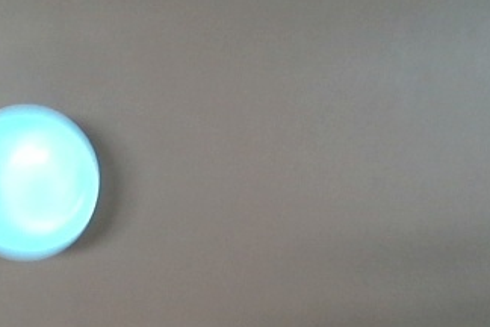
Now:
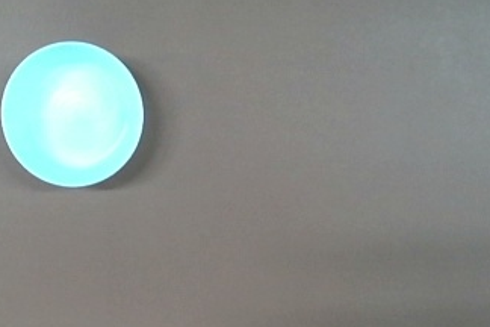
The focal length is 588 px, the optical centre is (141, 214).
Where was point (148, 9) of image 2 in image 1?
[99, 67]
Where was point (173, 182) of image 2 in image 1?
[137, 240]
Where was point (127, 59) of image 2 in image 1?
[80, 119]
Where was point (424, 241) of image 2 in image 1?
[401, 284]
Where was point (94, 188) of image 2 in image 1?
[57, 252]
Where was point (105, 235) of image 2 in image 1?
[71, 299]
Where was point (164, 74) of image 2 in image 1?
[119, 132]
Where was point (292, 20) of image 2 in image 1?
[246, 68]
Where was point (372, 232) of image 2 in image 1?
[347, 278]
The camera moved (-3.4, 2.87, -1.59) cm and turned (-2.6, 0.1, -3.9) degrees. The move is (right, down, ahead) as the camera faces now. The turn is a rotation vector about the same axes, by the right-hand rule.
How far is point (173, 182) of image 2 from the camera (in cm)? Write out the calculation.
Match in image 1: (137, 240)
Lens distortion: small
With the camera's turn undone = (137, 240) rotated by (2.6, -0.1, 3.9) degrees = (135, 213)
Parallax in x = 135 - 173 = -38 px
Pixels from centre = 135 - 141 = -6 px
Depth = (focal length * move right - pixels from centre * move ahead) / parallax = (588 * (-3.4) - (-6) * (-1.59)) / (-38) = (-1999.2 - 9.54) / (-38) = -2008.74 / (-38) = 52.9 cm
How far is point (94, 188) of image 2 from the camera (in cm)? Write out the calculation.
Match in image 1: (57, 252)
Lens distortion: small
With the camera's turn undone = (57, 252) rotated by (2.6, -0.1, 3.9) degrees = (55, 219)
Parallax in x = 55 - 94 = -39 px
Pixels from centre = 55 - 141 = -86 px
Depth = (focal length * move right - pixels from centre * move ahead) / parallax = (588 * (-3.4) - (-86) * (-1.59)) / (-39) = (-1999.2 - 136.74) / (-39) = -2135.94 / (-39) = 54.8 cm
